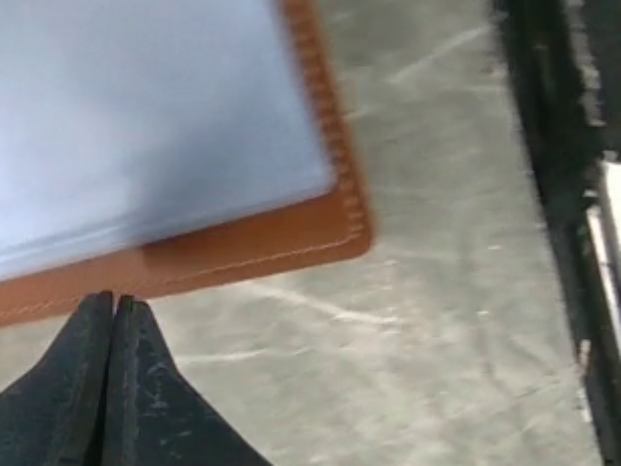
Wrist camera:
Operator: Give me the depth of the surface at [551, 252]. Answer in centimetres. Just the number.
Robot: 16.5
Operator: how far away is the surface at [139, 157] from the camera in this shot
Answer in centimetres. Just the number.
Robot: 14.8
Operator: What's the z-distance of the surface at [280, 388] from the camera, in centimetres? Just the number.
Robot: 17.9
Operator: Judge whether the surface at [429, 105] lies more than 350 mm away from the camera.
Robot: No.
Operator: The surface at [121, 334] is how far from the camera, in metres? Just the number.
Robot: 0.119
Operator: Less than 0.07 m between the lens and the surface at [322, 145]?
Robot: No.
